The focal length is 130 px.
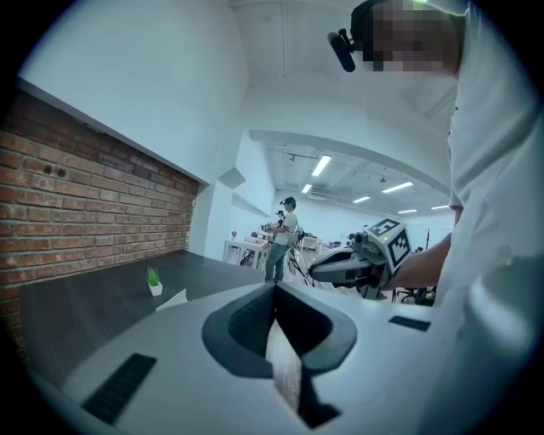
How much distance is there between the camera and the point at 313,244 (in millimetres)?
4650

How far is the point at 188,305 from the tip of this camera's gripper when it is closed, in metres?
0.077

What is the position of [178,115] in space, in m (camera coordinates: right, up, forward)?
(-0.588, 0.641, 0.567)

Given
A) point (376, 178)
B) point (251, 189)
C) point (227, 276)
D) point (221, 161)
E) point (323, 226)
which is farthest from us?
point (323, 226)

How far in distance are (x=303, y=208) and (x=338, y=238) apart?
1.804m

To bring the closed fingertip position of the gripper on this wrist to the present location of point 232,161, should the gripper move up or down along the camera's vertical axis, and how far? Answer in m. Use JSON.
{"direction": "up", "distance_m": 0.574}

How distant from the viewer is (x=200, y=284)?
0.602 metres

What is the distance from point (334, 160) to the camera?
3158 millimetres

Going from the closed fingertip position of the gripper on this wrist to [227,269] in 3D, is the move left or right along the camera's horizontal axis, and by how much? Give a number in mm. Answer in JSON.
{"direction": "left", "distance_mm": 338}

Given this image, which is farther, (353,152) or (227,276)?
(353,152)

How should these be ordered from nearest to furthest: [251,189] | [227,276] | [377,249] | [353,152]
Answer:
1. [377,249]
2. [227,276]
3. [353,152]
4. [251,189]

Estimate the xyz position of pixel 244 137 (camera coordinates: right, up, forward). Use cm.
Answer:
(-28.6, 82.7, 118.6)

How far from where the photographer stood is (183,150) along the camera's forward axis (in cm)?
71.8

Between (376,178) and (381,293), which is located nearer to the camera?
(381,293)

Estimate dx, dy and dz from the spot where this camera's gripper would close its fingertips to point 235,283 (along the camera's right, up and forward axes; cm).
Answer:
(-23.1, -34.6, 60.0)

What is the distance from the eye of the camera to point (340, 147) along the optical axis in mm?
1269

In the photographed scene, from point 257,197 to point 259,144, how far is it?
3.874 feet

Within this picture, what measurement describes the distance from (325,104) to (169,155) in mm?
1698

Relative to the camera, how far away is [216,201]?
1204mm

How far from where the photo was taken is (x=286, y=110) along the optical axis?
1.225 m

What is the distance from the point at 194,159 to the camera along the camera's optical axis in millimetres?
850

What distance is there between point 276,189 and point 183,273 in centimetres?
471.1

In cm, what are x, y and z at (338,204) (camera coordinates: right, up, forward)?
(264.0, 51.4, 475.3)

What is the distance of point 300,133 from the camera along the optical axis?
3.965ft

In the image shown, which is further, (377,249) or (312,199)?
(312,199)

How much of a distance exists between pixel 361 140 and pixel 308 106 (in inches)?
28.56

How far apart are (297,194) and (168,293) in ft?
15.984
